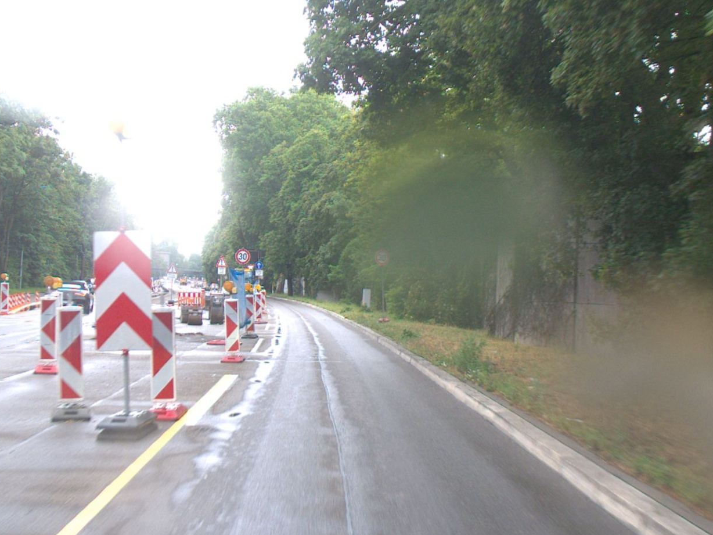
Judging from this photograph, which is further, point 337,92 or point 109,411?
point 337,92

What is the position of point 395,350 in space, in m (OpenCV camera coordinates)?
(0.99, 2.02, 23.83)

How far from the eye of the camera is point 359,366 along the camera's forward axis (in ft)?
62.1

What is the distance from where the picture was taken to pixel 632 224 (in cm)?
1740

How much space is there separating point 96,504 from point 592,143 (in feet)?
46.8

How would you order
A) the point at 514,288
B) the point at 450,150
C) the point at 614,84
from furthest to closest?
the point at 450,150 > the point at 514,288 > the point at 614,84

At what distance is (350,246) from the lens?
239 ft

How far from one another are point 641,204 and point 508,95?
10.9 feet

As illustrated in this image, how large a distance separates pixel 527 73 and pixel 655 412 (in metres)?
10.3

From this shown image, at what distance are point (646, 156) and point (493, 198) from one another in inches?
1151

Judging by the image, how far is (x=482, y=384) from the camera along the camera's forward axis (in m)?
14.2

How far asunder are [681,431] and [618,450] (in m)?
1.46

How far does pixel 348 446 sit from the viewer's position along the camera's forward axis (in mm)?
9339

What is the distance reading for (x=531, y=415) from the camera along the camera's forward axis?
10.8 m

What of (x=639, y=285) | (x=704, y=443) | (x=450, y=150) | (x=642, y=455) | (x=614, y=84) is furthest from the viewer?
(x=450, y=150)

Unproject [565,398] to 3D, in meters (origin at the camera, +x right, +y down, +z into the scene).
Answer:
(2.64, 1.57, 11.82)

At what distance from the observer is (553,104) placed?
18.5 m

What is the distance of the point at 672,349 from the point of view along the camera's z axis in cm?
1780

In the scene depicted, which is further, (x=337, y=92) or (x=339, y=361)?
(x=337, y=92)

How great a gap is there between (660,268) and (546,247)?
4681 mm

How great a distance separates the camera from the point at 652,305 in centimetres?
1769

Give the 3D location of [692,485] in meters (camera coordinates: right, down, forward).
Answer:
(2.37, 1.46, 6.57)

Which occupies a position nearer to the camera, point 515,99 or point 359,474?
point 359,474
